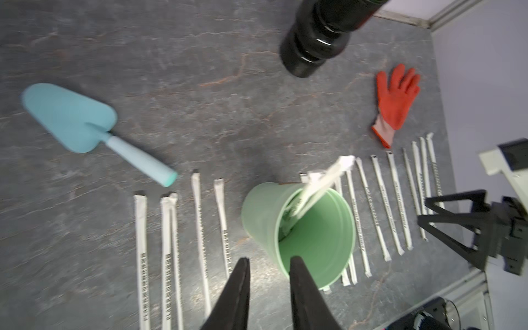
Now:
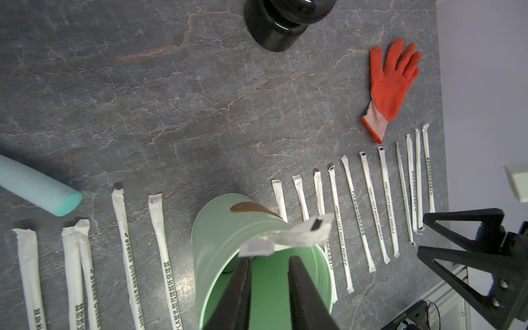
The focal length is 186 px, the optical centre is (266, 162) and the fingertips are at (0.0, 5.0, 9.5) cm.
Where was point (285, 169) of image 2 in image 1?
[310, 166]
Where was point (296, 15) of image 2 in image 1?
[319, 53]
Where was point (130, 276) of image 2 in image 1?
[200, 237]
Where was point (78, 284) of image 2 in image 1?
[168, 239]
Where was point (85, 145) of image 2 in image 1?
[176, 142]
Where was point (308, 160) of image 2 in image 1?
[329, 160]
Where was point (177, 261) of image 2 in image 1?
[231, 231]
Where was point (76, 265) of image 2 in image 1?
[168, 225]
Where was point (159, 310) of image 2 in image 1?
[218, 267]
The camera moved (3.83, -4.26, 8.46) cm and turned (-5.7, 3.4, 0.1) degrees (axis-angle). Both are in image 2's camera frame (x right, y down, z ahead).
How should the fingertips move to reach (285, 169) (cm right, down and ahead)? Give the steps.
In image 1: (310, 166)
Lens distortion: small
Without the rotation = (310, 166) rotated by (5.7, -3.4, -0.1) degrees = (299, 147)
Parallax in y = 147 - 169 = -22 px
Pixels from centre = 147 - 162 = -15 px
Depth = (focal length × move down - pixels from centre × move ahead) / parallax = (186 × (-4.26) - (-15) × 8.46) / (-22) = (-792.36 - (-126.9)) / (-22) = -665.46 / (-22) = 30.2 cm
Right of the camera = (x - centre x) × depth / focal length = (285 - 266) × 30.2 / 186 = 3.1 cm
Down from the camera = (y - centre y) × depth / focal length = (169 - 162) × 30.2 / 186 = 1.1 cm
Offset = (right, down, depth) - fingertips = (3.1, 1.1, 30.2) - (0.0, 5.0, 9.5) = (3.1, -3.9, 20.7) cm
Would the fingertips close on that exact spot? no
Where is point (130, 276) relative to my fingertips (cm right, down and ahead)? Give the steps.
In image 1: (200, 237)
Lens distortion: small
Without the rotation = (200, 237) rotated by (5.7, -3.4, -0.1) degrees = (190, 218)
Parallax in x = 190 - 130 = 60 px
Pixels from centre = 190 - 266 = -76 px
Depth = (focal length × move right - pixels from centre × move ahead) / parallax = (186 × 3.83 - (-76) × 8.46) / 60 = (712.38 - (-642.96)) / 60 = 1355.34 / 60 = 22.6 cm
Right of the camera ≈ -16.6 cm
Down from the camera ≈ 12.9 cm
Offset = (right, down, depth) - fingertips = (-16.6, 12.9, 22.6) - (0.0, 5.0, 9.5) = (-16.6, 7.9, 13.1) cm
Would the fingertips close on that exact spot? no
